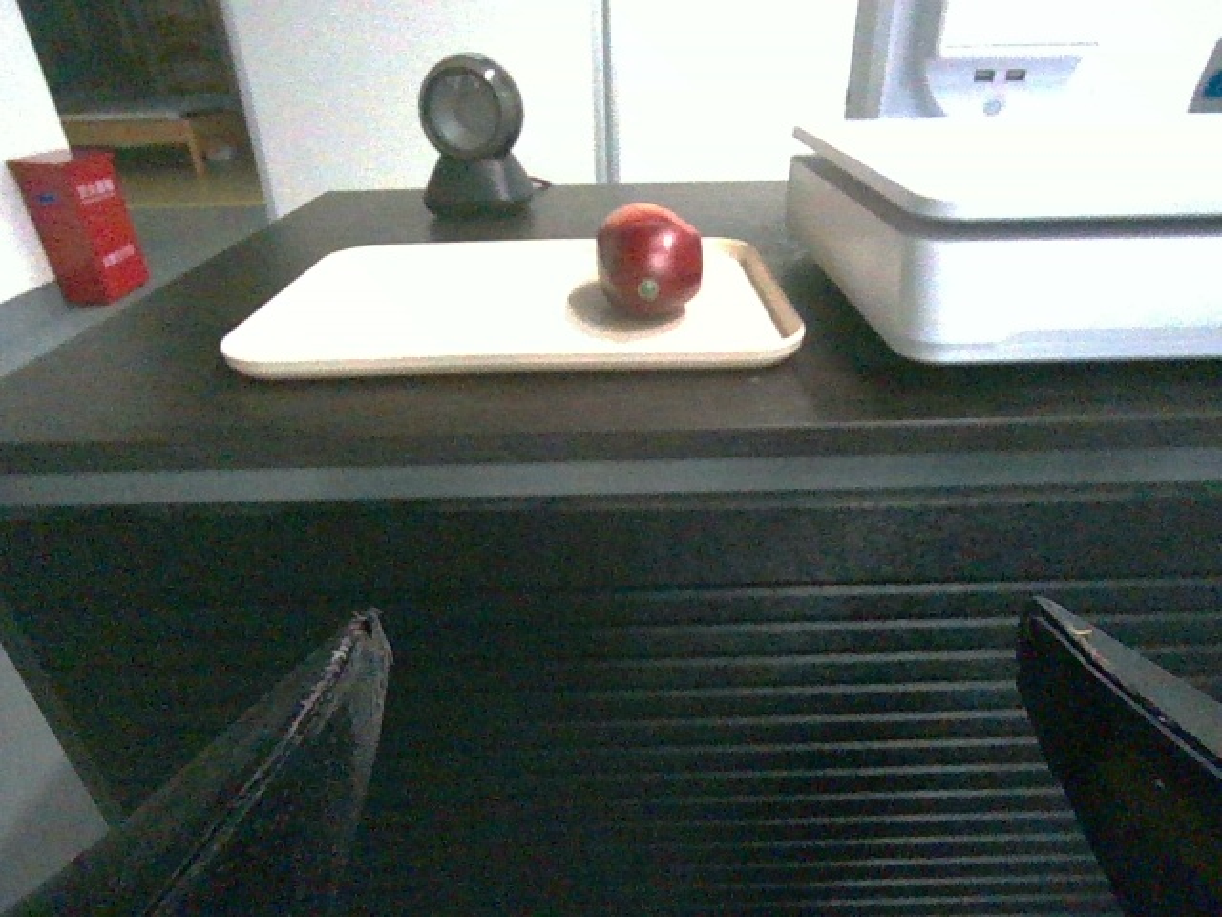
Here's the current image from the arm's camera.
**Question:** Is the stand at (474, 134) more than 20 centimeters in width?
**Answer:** No

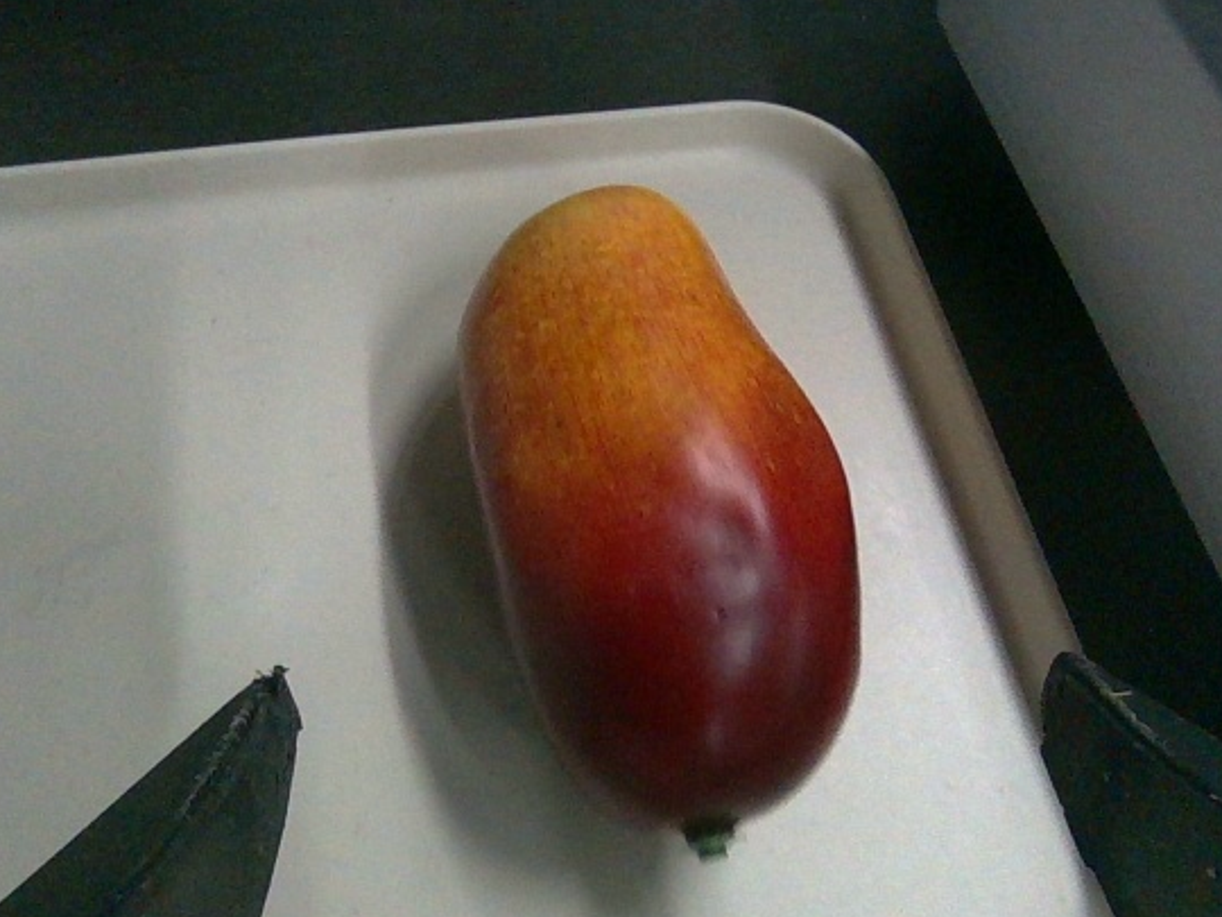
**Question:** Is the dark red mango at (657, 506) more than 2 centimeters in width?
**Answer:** Yes

